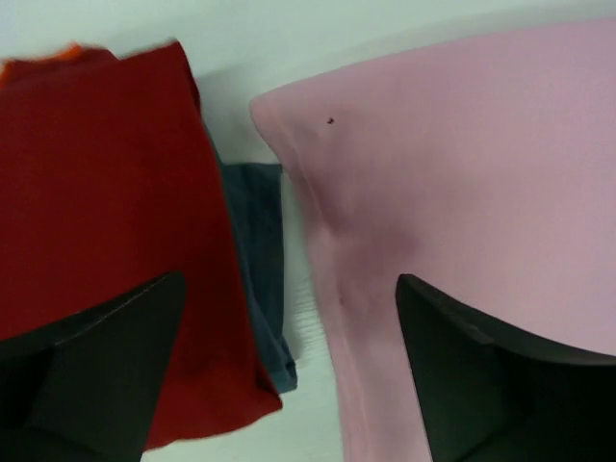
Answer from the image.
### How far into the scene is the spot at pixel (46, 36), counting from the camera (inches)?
The depth is 9.2 in.

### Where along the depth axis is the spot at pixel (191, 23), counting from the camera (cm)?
Close to 22.6 cm.

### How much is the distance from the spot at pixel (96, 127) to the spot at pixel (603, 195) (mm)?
roughly 283 mm

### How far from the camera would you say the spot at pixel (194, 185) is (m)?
About 0.164 m.

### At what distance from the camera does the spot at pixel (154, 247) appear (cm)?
About 16.1 cm.

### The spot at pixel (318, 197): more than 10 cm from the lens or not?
Yes

